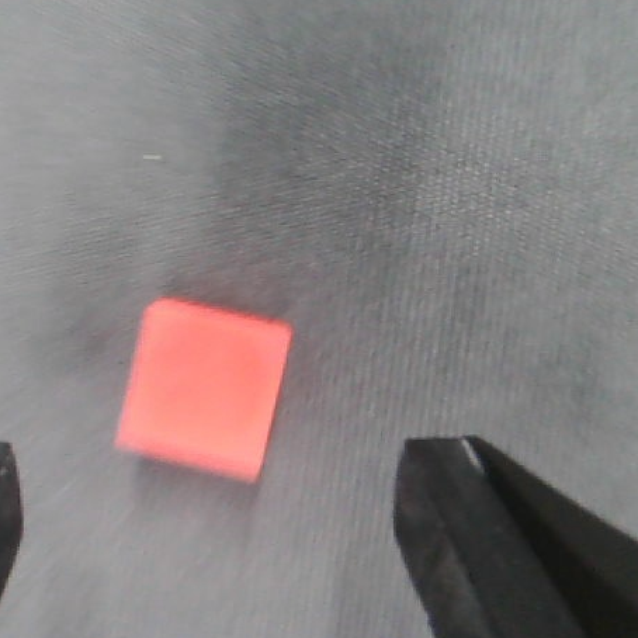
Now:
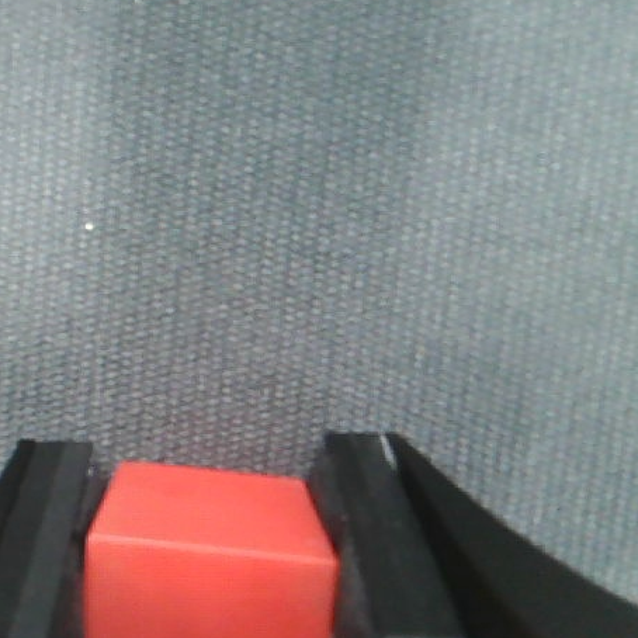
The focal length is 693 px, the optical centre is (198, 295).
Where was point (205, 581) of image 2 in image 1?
[193, 345]
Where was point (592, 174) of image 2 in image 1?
[450, 128]
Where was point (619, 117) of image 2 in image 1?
[467, 92]
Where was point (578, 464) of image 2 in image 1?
[444, 317]
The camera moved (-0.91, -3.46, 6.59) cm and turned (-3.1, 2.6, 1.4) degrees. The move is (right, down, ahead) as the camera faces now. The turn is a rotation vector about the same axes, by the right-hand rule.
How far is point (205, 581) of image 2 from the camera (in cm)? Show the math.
Same point in image 1: (193, 345)
Lens distortion: small
With the camera's turn undone = (193, 345) rotated by (3.1, -2.6, -1.4) degrees = (162, 308)
Parallax in y = 308 − 581 = -273 px
Pixels from centre = 308 − 295 = 13 px
Depth = (focal length × move down − pixels from centre × move ahead) / parallax = (693 × (-3.46) − 13 × 6.59) / (-273) = (-2397.78 − 85.67) / (-273) = -2483.45 / (-273) = 9.1 cm
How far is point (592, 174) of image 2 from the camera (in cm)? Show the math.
Same point in image 1: (450, 128)
Lens distortion: small
With the camera's turn undone = (450, 128) rotated by (3.1, -2.6, -1.4) degrees = (414, 85)
Parallax in x = 414 − 592 = -178 px
Pixels from centre = 414 − 198 = 216 px
Depth = (focal length × move right − pixels from centre × move ahead) / parallax = (693 × (-0.91) − 216 × 6.59) / (-178) = (-630.63 − 1423.44) / (-178) = -2054.07 / (-178) = 11.5 cm
